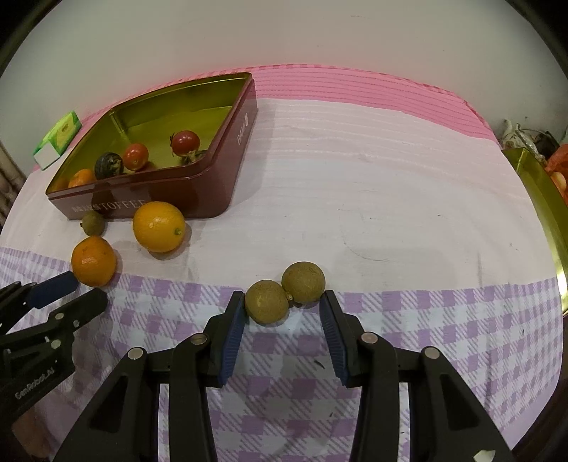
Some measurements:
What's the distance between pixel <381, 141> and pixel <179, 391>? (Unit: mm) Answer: Measured point to point, pixel <381, 141> and pixel <179, 391> are 249mm apart.
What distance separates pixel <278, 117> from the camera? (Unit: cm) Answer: Pixel <278, 117> sits 22.0cm from the camera.
